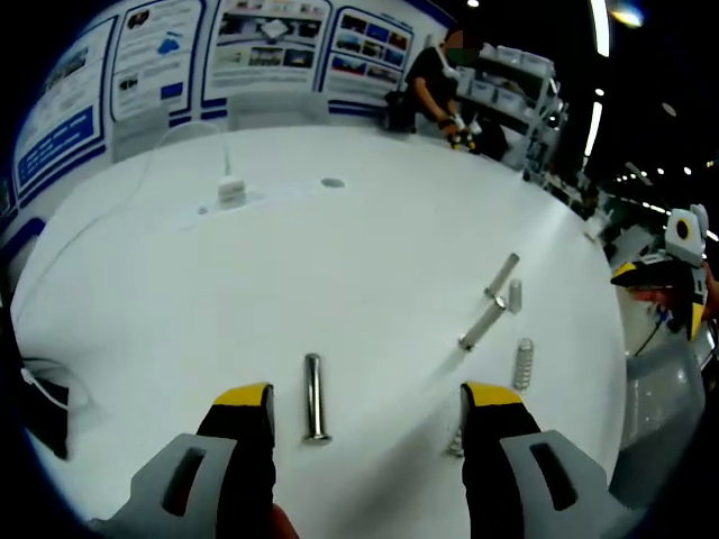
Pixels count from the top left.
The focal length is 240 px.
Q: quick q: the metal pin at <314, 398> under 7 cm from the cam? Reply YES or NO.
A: NO
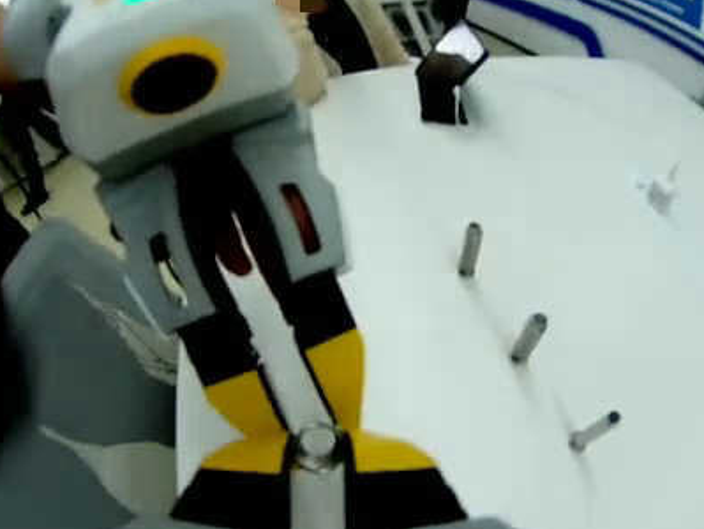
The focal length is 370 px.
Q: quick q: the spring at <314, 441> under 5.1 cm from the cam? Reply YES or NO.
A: NO
